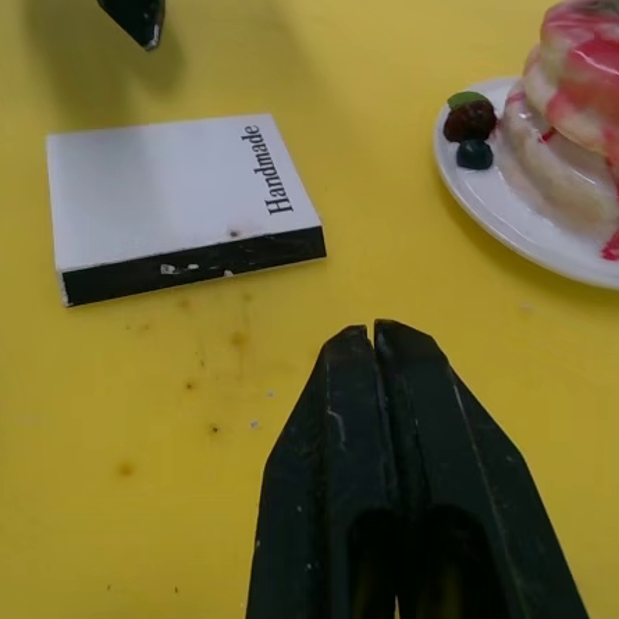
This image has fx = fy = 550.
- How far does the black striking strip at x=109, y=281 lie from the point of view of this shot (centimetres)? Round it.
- Maybe 16 centimetres.
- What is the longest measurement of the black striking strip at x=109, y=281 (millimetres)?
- 82 millimetres.
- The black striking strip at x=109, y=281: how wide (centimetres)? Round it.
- Close to 1 centimetre.
